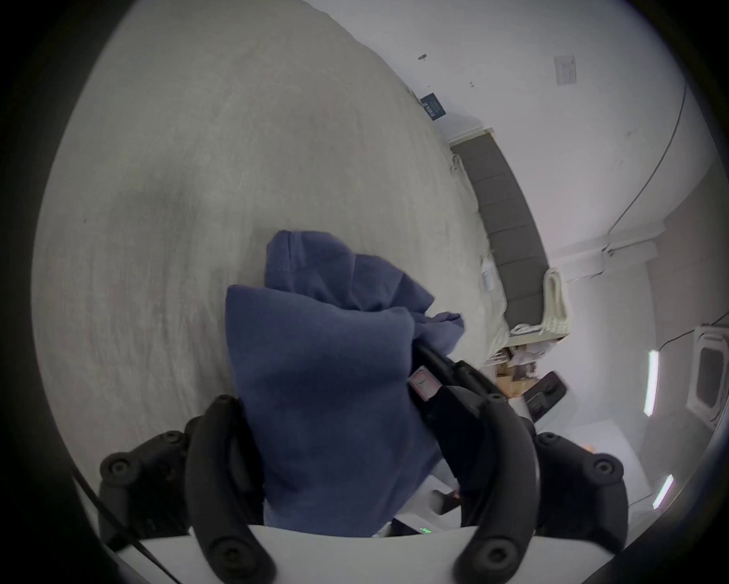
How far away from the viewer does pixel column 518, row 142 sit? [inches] 40.5 inches.
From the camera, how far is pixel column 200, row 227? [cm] 8.0 centimeters.
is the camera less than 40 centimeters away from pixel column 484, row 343 No.
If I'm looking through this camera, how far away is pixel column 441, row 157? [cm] 66.7 centimeters.
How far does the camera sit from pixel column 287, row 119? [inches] 5.1 inches.
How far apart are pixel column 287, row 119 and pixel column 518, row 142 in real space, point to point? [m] 1.706 meters.
